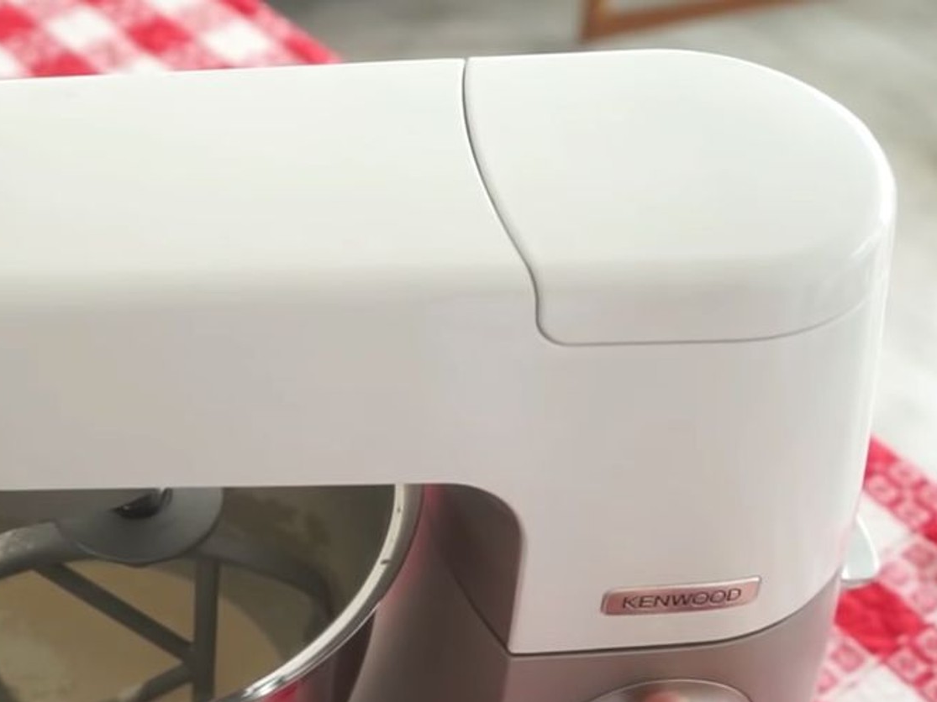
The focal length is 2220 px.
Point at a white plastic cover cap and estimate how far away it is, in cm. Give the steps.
Pixel: (680, 196)
Edge pixels: (474, 142), (886, 252)
Size in pixels = √((886 - 474)² + (252 - 142)²) = 426 px
Physical size ≈ 12.6 cm
Depth = focal length × physical size / size in pixels = 2220 × 12.6 / 426 = 65.7 cm
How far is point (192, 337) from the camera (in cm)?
63.0
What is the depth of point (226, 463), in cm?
65.6
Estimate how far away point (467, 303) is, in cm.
63.4
